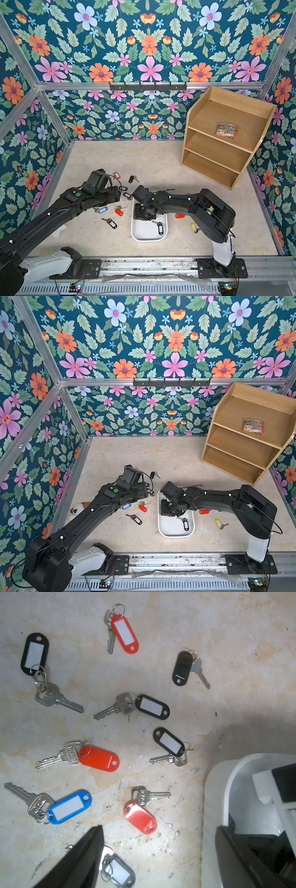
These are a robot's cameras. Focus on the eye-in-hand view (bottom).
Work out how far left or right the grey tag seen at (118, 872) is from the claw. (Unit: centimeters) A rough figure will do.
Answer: It comes to 6 cm to the left.
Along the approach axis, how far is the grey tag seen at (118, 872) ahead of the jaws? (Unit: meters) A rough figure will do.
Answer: Looks like 0.05 m.
